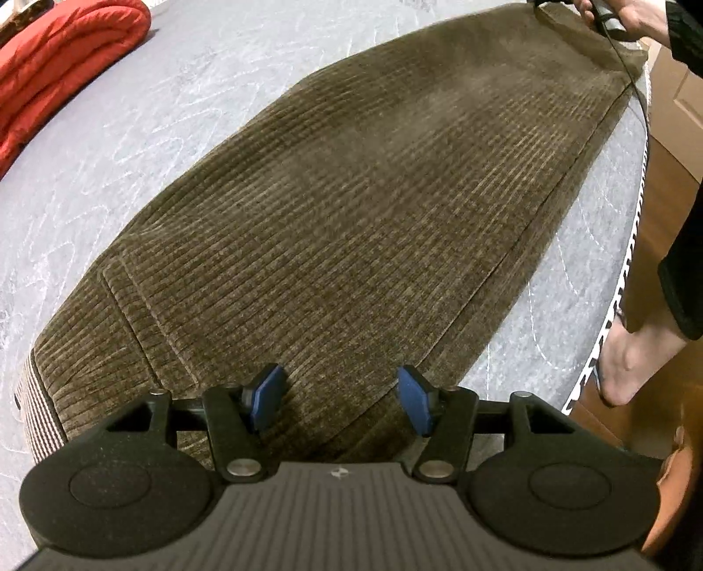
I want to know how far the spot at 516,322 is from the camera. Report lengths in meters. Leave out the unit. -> 0.161
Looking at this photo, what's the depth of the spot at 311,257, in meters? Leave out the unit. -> 0.168
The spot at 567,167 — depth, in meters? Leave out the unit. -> 0.189
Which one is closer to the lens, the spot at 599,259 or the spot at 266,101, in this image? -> spot at 599,259
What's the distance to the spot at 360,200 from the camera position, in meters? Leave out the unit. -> 0.184
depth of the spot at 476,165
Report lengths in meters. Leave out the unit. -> 0.193
